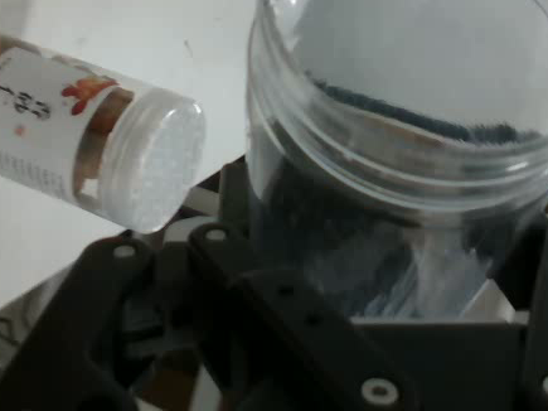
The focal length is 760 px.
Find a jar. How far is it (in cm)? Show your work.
Location: (110, 143)
Endpoints: (36, 188), (80, 60)
Apparent span = sqrt((80 - 36)**2 + (188 - 60)**2) = 135 px
Actual span ~ 6.1 cm
Distance from the camera = focal length * actual span / apparent span = 760 * 6.1 / 135 = 34.3 cm
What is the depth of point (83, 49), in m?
0.465
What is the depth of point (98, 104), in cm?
32.8
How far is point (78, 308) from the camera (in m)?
0.119
